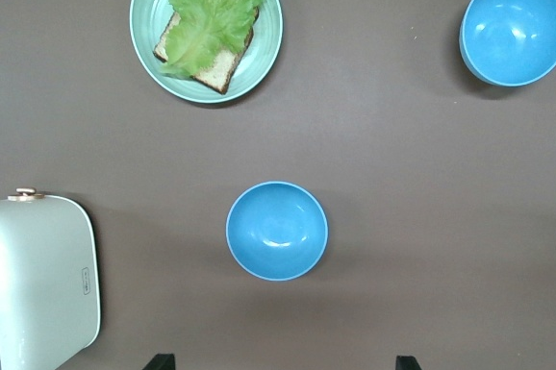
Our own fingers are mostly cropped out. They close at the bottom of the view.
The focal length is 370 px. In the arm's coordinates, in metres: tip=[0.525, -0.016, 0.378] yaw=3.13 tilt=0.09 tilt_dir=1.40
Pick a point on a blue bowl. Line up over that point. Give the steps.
Blue bowl: at (276, 223)
Spot straight below the gripper: (307, 221)
Gap right in the image ≈ -0.044 m
Gap up in the image ≈ -0.003 m
Image right, in the arm's axes = (cos(yaw), sin(yaw)) = (cos(3.13), sin(3.13)) = (-1.000, 0.012)
Image up, in the arm's axes = (-sin(yaw), cos(yaw)) = (-0.012, -1.000)
Move = gap right × image right + gap up × image up = -0.044 × (-1.000, 0.012) + (-0.003) × (-0.012, -1.000) = (0.044, 0.002) m
Goal = tip + move = (0.525, -0.016) + (0.044, 0.002) = (0.569, -0.014) m
Length of the move = √(0.044² + 0.002²) = 0.044 m
Already lined up (within 0.02 m)? 0.044 ≥ 0.02, so no
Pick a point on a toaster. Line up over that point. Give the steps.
Toaster: at (50, 295)
Spot straight below the gripper: (307, 221)
Gap right in the image ≈ -0.307 m
Gap up in the image ≈ -0.066 m
Image right, in the arm's axes = (cos(yaw), sin(yaw)) = (cos(3.13), sin(3.13)) = (-1.000, 0.012)
Image up, in the arm's axes = (-sin(yaw), cos(yaw)) = (-0.012, -1.000)
Move = gap right × image right + gap up × image up = -0.307 × (-1.000, 0.012) + (-0.066) × (-0.012, -1.000) = (0.308, 0.062) m
Goal = tip + move = (0.525, -0.016) + (0.308, 0.062) = (0.833, 0.046) m
Length of the move = √(0.308² + 0.062²) = 0.314 m
Already lined up (within 0.02 m)? 0.314 ≥ 0.02, so no
